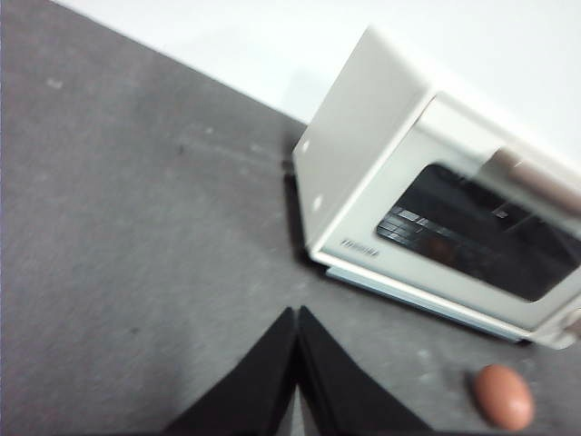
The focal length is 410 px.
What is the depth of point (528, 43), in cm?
71.0
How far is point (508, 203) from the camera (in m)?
0.366
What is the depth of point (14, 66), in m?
0.425
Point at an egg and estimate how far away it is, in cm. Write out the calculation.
Location: (501, 391)
Opposite edges: (481, 409), (526, 386)
Span in pixels = √((526 − 481)² + (409 − 386)²) = 51 px
True span ≈ 4.9 cm
Depth = focal length × true span ÷ span in pixels = 410 × 4.9 ÷ 51 = 39.4 cm
